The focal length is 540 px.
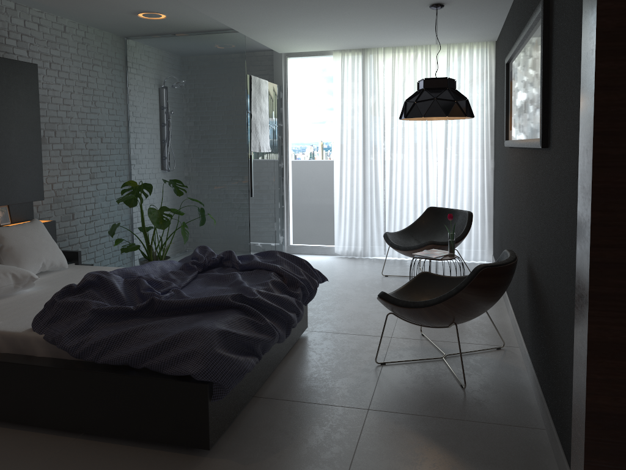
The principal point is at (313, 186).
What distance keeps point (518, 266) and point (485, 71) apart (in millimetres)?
2975

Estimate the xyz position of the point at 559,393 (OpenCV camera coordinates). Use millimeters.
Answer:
(1056, 885, 2318)

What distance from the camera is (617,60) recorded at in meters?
0.93

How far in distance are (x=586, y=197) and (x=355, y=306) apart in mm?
3710

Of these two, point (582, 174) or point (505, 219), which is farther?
point (505, 219)

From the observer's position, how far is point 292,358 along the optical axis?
347 cm

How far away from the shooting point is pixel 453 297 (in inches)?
118

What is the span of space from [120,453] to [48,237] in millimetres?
2152

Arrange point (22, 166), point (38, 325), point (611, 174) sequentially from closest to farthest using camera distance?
point (611, 174), point (38, 325), point (22, 166)

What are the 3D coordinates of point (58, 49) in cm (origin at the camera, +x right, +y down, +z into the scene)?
(-230, -124, 488)

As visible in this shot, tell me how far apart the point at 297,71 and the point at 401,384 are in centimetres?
449

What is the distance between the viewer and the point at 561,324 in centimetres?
228

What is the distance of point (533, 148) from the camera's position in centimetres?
310

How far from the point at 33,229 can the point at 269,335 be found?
2.25 meters

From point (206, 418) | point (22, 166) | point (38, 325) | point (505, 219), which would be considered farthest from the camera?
point (505, 219)

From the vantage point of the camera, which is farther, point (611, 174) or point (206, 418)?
point (206, 418)

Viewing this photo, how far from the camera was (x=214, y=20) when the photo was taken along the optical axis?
5.12 metres

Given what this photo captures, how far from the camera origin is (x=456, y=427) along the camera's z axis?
2.60 meters

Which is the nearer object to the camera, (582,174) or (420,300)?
(582,174)

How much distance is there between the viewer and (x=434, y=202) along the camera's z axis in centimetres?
628

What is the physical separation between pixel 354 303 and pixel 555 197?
2.53 meters

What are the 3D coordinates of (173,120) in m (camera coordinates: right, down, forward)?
(-1.50, -0.71, 5.80)

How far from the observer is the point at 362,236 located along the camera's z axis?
6527 mm
